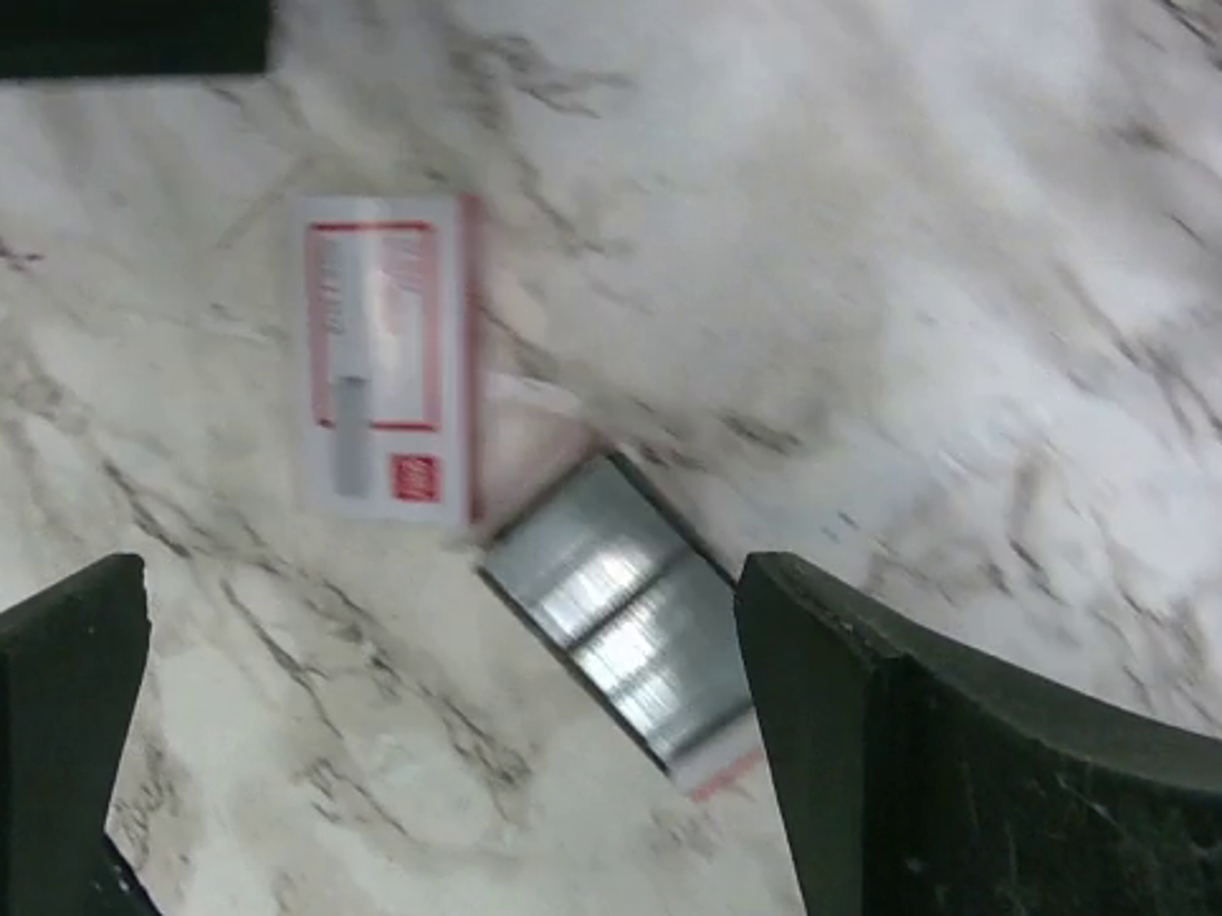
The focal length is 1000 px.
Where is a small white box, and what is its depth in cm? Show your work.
Position in the image: (385, 266)
Edge pixels: (383, 198), (383, 517)
Size in pixels = 517 - 198 = 319 px
Real size ≈ 6.9 cm
Depth = focal length × real size / size in pixels = 1000 × 6.9 / 319 = 21.6 cm
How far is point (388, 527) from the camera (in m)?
0.228
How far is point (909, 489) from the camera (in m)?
0.197
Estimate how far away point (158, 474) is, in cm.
24.0
